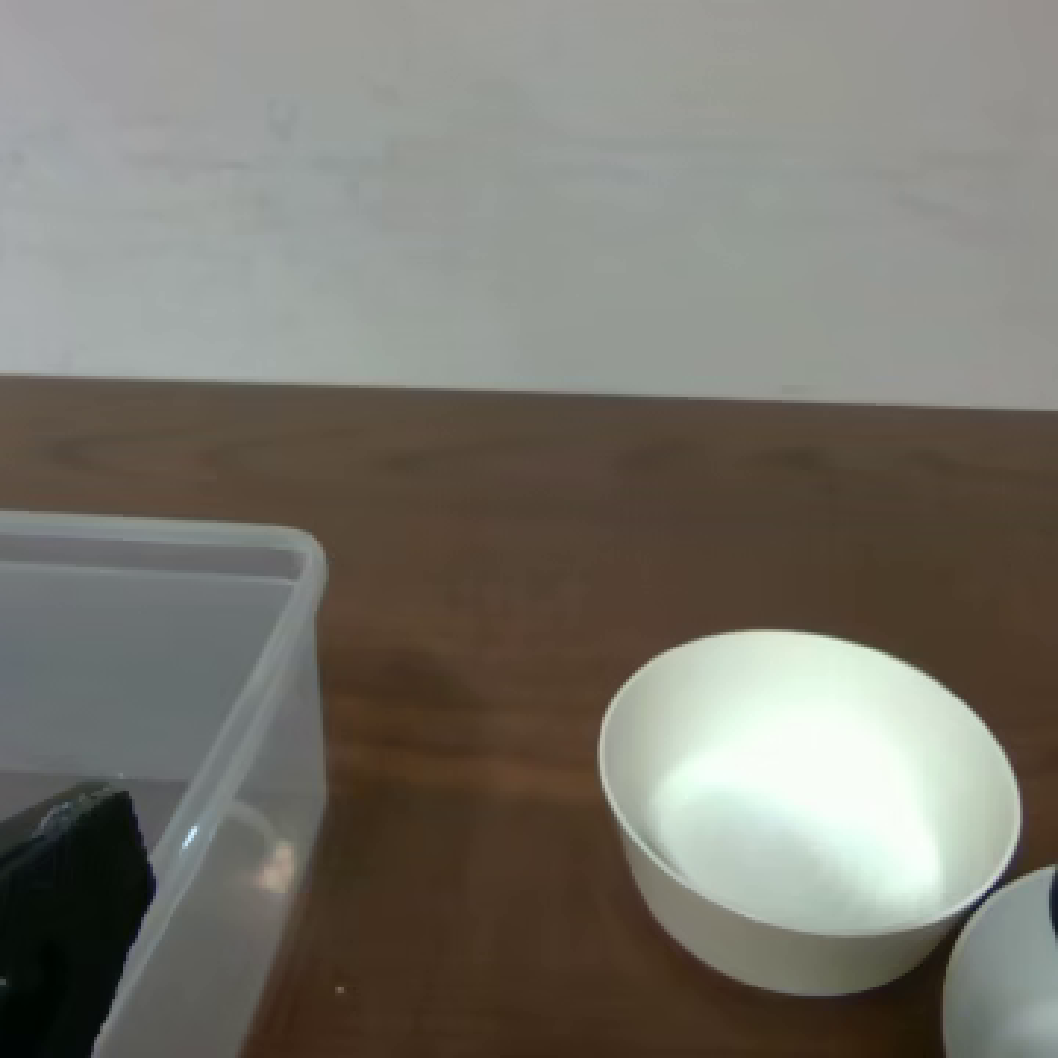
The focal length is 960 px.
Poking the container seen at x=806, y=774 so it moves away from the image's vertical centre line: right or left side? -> left
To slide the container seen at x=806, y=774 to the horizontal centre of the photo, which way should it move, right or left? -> left
